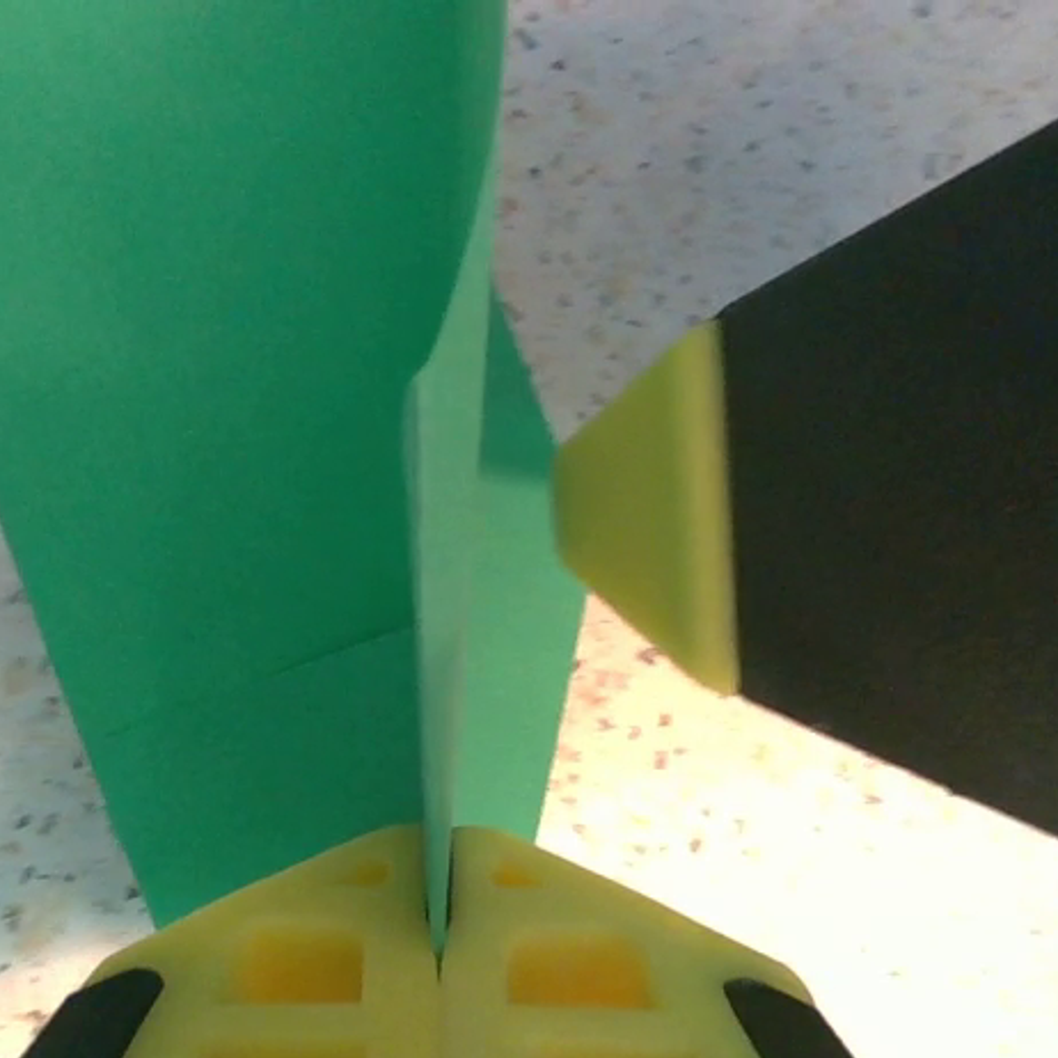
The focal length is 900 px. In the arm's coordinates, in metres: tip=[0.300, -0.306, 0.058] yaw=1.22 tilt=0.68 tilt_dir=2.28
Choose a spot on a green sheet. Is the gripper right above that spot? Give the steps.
Green sheet: at (188, 227)
Going straight down, the gripper lands at: (333, 805)
Offset right in the image ≈ -0.024 m
Offset up in the image ≈ 0.087 m
Image right, in the arm's axes = (cos(yaw), sin(yaw)) = (cos(1.22), sin(1.22)) = (0.344, 0.939)
Image up, in the arm's axes = (-sin(yaw), cos(yaw)) = (-0.939, 0.344)
Move = offset right × image right + offset up × image up = -0.024 × (0.344, 0.939) + 0.087 × (-0.939, 0.344) = (-0.090, 0.007) m
Goal = tip + move = (0.300, -0.306) + (-0.090, 0.007) = (0.210, -0.299) m
Distance to move = √((-0.090)² + 0.007²) = 0.090 m
Lined up (within 0.02 m)? 0.090 ≥ 0.02, so no
